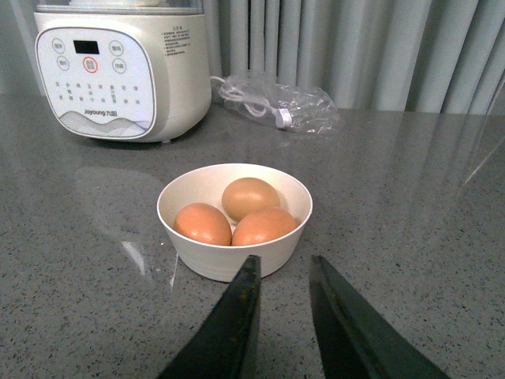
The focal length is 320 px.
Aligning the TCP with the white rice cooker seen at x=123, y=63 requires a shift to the left.
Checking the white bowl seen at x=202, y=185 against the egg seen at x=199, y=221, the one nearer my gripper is the egg.
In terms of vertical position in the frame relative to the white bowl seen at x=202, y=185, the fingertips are further down.
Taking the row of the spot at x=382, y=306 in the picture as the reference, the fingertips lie above it.
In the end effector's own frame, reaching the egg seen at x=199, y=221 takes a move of 4.7 centimetres to the left, 6.2 centimetres down and 11.1 centimetres forward.
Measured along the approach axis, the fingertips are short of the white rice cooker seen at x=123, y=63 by 31.4 centimetres.
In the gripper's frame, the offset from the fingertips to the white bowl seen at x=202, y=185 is 5.5 centimetres to the left, 6.7 centimetres down and 17.6 centimetres forward.
